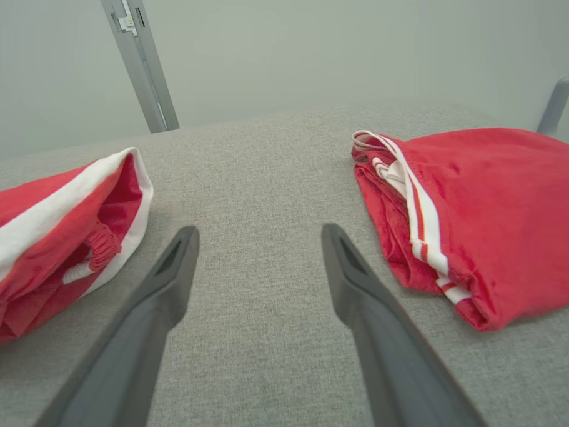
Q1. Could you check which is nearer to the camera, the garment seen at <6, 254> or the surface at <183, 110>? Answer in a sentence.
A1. Between the garment seen at <6, 254> and the surface at <183, 110>, the one that comes first in depth is the garment seen at <6, 254>.

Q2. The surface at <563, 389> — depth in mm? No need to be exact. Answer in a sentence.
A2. In camera coordinates, the surface at <563, 389> has a depth of 154 millimetres.

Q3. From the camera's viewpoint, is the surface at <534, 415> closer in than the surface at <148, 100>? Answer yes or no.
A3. yes

